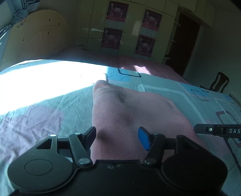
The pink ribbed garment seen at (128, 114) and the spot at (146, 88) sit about 10.1in from each other.
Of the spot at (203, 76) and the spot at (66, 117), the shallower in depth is the spot at (66, 117).
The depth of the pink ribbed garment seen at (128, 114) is 8.1in.
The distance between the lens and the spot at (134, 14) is 69.3in.
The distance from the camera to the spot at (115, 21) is 73.0in.
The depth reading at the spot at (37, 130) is 6.9in.
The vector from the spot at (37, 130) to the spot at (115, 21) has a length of 93.8in.
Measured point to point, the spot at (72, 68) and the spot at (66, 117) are 11.5in apart.
